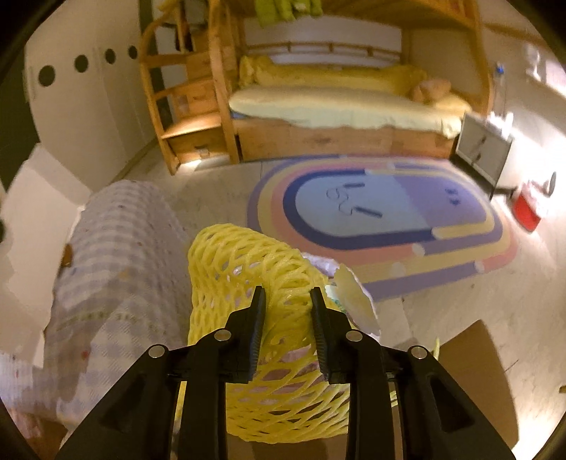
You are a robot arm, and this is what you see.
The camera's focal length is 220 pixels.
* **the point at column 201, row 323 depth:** 13.2 cm
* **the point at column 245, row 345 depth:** 7.2 cm
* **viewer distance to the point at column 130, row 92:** 125.0 cm
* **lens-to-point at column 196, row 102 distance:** 120.1 cm
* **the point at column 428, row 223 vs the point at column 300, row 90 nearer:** The point at column 428, row 223
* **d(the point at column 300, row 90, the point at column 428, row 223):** 110.6 cm
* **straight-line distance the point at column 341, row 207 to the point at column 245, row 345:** 86.8 cm
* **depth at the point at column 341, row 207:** 88.5 cm
